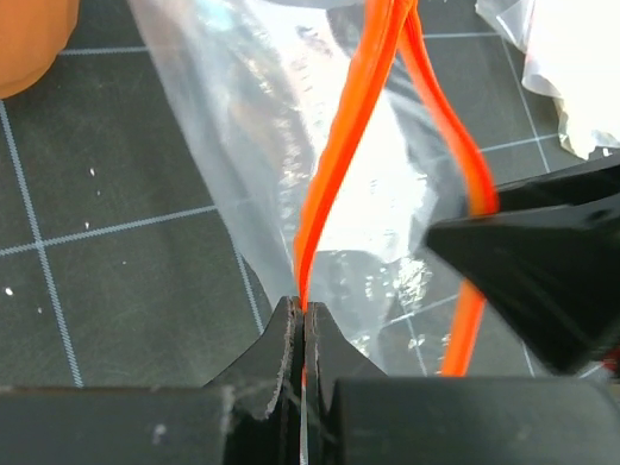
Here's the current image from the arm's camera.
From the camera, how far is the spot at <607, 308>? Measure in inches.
5.7 inches
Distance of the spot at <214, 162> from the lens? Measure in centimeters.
29.6 centimeters
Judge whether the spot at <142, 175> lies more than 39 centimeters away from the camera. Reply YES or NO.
NO
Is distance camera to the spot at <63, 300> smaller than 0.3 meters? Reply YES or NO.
YES
